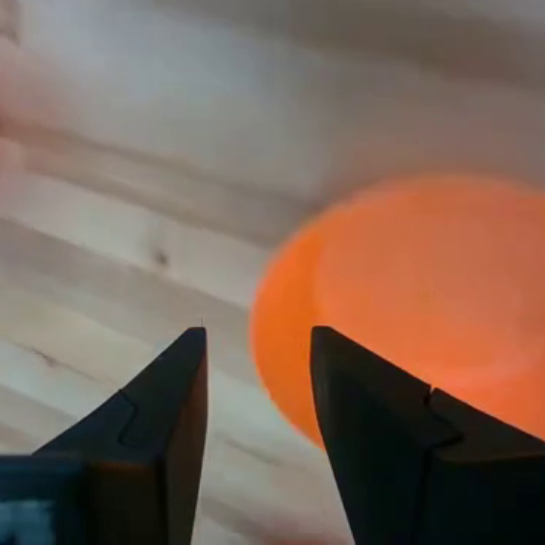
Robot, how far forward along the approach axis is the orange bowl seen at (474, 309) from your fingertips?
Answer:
Around 6.8 centimeters.
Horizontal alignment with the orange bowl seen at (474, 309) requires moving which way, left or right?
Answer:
Right.
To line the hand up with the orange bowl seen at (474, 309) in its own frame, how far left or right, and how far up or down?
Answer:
Right 8.2 centimeters and down 2.1 centimeters.
